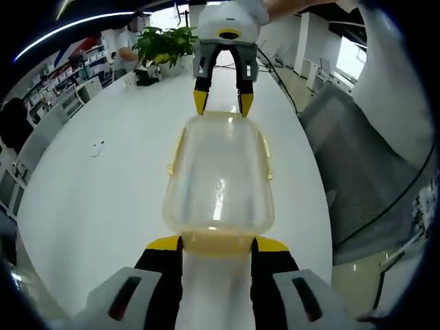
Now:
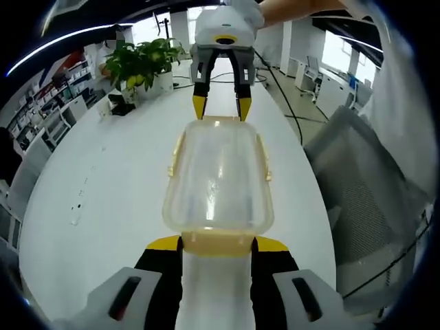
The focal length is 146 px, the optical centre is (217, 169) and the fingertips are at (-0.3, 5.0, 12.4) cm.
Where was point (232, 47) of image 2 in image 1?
[235, 43]
